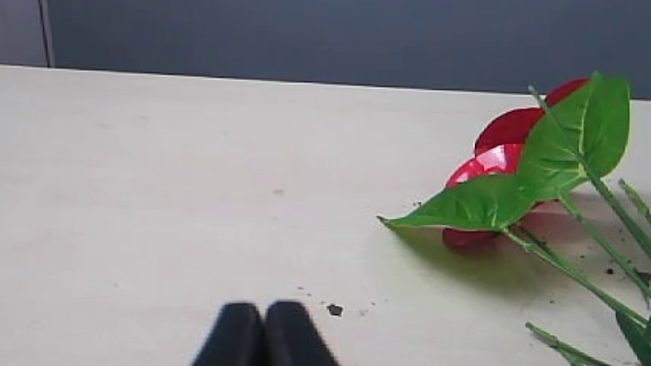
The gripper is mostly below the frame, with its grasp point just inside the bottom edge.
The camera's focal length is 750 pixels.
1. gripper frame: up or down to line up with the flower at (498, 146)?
Move the gripper down.
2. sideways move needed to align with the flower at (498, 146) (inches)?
Just about 6.2 inches to the right.
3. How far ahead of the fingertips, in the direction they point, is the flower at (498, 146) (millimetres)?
360 millimetres ahead.
